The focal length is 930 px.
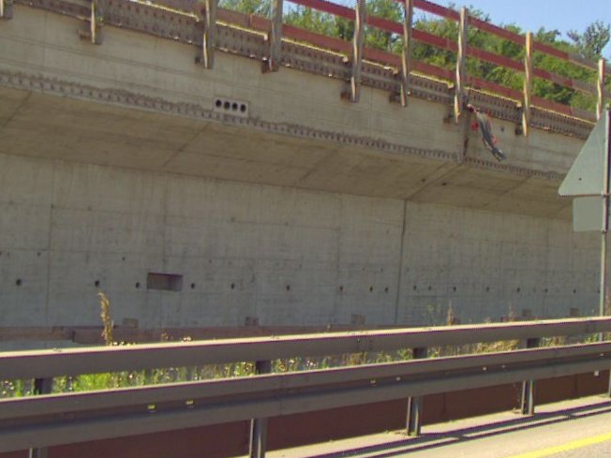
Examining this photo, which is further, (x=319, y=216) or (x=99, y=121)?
(x=319, y=216)

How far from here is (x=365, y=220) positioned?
15105 mm

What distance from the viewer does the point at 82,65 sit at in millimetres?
9886

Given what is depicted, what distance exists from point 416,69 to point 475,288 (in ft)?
15.9

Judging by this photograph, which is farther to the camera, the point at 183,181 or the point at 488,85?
the point at 488,85

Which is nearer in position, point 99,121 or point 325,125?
point 99,121

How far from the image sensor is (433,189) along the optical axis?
52.4 ft

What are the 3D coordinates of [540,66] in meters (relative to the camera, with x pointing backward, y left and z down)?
(-16.71, -3.97, -2.67)

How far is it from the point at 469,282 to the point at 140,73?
28.9 ft

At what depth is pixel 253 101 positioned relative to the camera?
11766 mm

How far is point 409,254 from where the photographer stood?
15.9 metres

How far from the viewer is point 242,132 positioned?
1184cm

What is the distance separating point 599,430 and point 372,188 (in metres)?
6.78

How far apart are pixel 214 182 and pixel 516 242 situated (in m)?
7.86

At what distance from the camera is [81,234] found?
36.6 feet

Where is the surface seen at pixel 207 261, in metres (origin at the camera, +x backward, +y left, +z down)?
(-12.68, 1.35, 0.43)

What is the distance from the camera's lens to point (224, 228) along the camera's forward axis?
506 inches

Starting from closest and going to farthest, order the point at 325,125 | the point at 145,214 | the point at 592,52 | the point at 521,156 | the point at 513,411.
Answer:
1. the point at 513,411
2. the point at 145,214
3. the point at 325,125
4. the point at 521,156
5. the point at 592,52

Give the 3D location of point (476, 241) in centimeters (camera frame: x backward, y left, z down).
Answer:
(-1747, -305, 23)

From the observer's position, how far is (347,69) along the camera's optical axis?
13.1 metres

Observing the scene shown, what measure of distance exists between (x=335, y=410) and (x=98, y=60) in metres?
4.41

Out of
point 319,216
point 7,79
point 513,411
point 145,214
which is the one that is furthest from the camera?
point 319,216

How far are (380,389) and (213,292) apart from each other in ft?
17.6
